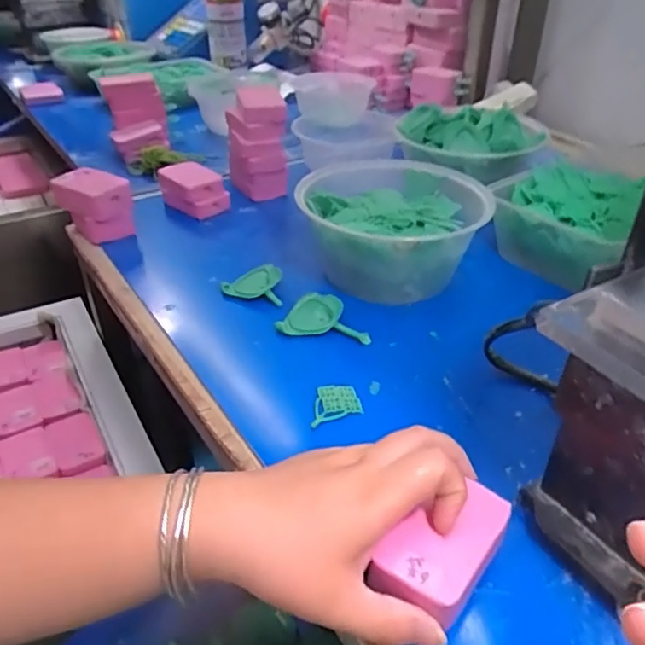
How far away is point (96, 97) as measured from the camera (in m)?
1.004

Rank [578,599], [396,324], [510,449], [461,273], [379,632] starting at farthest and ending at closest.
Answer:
[461,273], [396,324], [510,449], [578,599], [379,632]

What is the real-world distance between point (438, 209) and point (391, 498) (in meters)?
0.326

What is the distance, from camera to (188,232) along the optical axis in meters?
0.608

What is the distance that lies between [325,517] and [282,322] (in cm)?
22.7

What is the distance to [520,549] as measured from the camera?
31.2 cm

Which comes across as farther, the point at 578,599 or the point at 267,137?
the point at 267,137

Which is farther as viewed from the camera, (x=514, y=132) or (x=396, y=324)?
(x=514, y=132)

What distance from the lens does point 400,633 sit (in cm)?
26.1

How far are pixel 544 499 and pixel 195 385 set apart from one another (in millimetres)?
239

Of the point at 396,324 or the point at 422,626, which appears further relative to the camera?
the point at 396,324

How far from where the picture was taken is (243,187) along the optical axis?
667mm

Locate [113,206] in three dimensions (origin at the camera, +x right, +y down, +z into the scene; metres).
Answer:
(-0.202, -0.112, 0.567)

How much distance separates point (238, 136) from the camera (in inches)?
25.23

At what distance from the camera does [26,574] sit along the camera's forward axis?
10.58 inches

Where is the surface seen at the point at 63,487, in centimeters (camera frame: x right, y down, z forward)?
(-12.9, 8.2, 29.3)

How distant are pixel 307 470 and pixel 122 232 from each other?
15.28 inches

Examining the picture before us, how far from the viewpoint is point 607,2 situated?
0.752 meters

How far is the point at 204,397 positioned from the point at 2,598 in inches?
6.76

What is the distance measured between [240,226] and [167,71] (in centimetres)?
50.0

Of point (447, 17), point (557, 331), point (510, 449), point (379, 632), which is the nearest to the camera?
point (557, 331)

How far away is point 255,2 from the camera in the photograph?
3.620 ft

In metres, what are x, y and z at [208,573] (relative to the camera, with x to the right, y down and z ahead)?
(-0.051, 0.113, 0.266)
